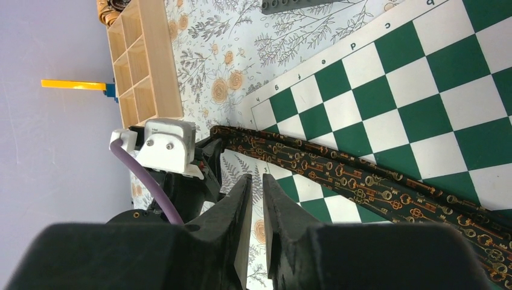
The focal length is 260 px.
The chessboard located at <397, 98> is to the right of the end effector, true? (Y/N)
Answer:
Y
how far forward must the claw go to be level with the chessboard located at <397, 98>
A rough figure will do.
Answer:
Around 12 cm forward.
